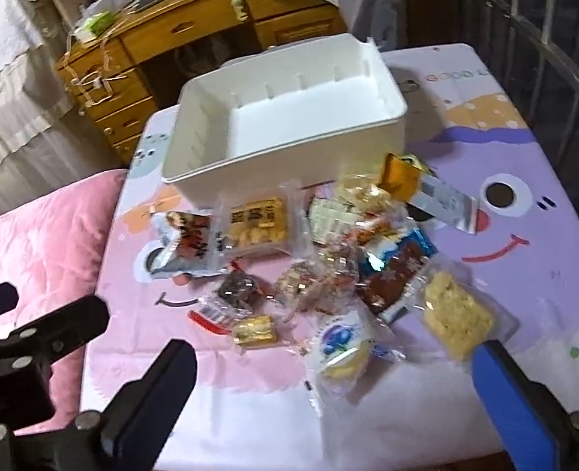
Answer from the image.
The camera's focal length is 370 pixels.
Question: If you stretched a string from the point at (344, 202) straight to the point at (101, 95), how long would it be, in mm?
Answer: Straight line: 1349 mm.

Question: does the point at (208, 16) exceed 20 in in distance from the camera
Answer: Yes.

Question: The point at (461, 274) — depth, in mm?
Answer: It's 356 mm away.

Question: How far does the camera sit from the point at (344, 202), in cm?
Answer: About 42.7 cm from the camera.

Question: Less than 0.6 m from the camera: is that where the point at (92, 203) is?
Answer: No.

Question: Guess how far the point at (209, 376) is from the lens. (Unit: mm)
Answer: 380 mm.

